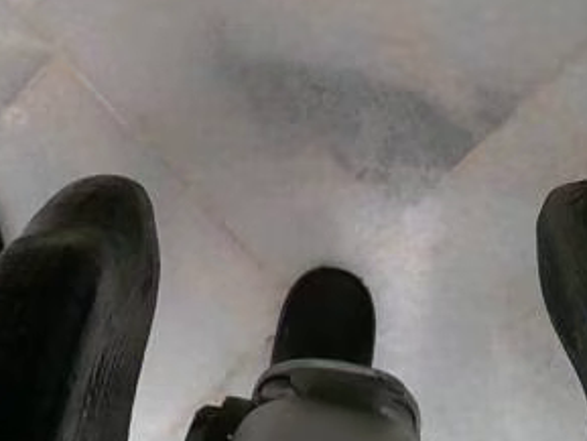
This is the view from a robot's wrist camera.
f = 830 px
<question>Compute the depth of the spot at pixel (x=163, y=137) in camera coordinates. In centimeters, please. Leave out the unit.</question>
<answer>62.7</answer>
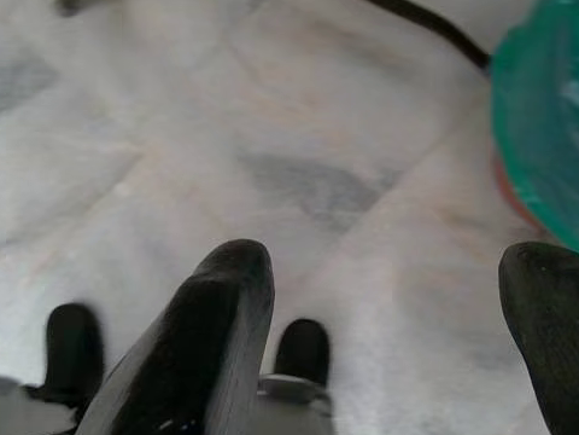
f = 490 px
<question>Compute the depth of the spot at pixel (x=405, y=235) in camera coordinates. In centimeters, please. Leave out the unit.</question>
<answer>63.0</answer>
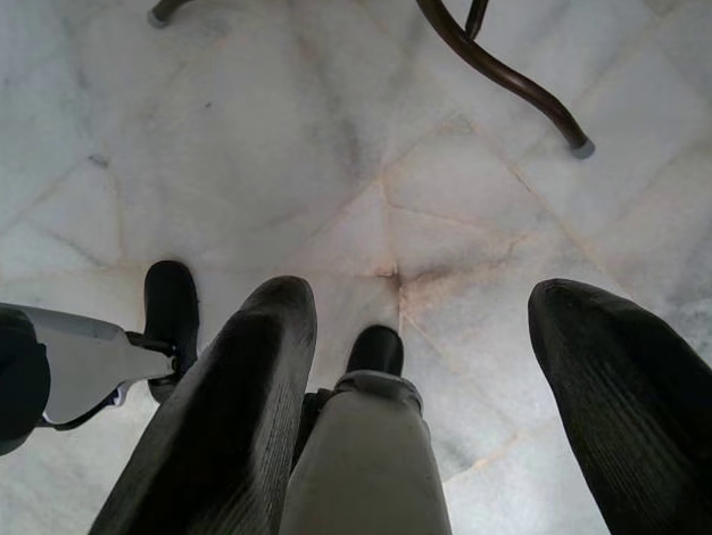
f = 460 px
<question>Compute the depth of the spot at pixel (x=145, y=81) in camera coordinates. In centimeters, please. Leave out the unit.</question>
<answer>65.0</answer>
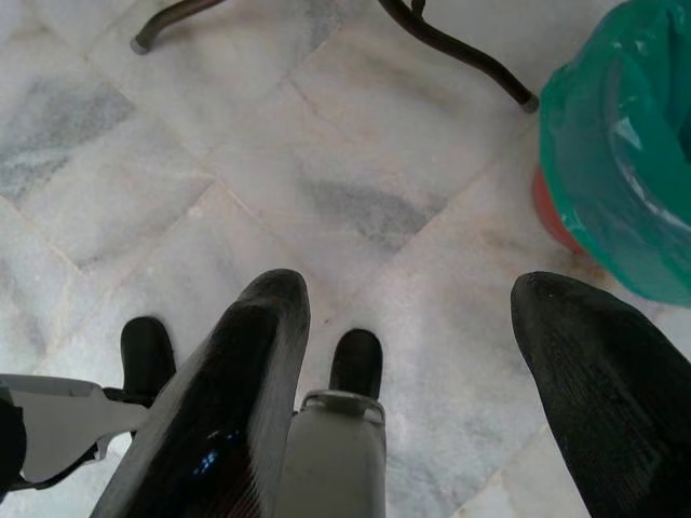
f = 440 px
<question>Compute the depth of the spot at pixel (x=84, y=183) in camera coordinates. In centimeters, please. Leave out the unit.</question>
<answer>67.9</answer>
